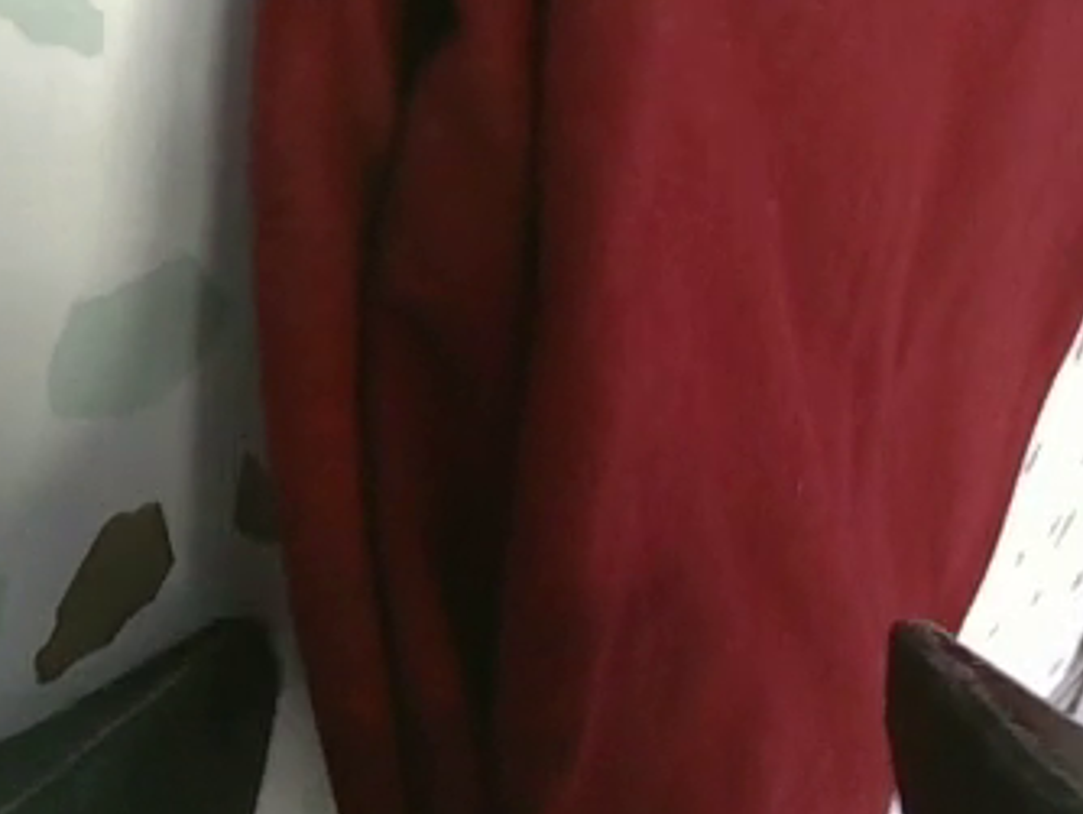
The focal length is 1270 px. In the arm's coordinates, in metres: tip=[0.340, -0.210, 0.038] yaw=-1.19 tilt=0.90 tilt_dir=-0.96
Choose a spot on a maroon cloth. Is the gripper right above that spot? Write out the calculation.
Maroon cloth: at (727, 98)
Going straight down, the gripper lands at: (386, 527)
Offset right in the picture ≈ 0.042 m
Offset up in the picture ≈ 0.050 m
Picture right, in the arm's axes = (cos(yaw), sin(yaw)) = (cos(-1.19), sin(-1.19)) = (0.372, -0.928)
Picture up, in the arm's axes = (-sin(yaw), cos(yaw)) = (0.928, 0.372)
Move = offset right * picture right + offset up * picture up = 0.042 * (0.372, -0.928) + 0.050 * (0.928, 0.372) = (0.062, -0.020) m
New position = tip + move = (0.340, -0.210) + (0.062, -0.020) = (0.402, -0.230) m
Distance to move = sqrt(0.062^2 + (-0.020)^2) = 0.065 m
Lined up (within 0.02 m)? 0.065 >= 0.02, so no
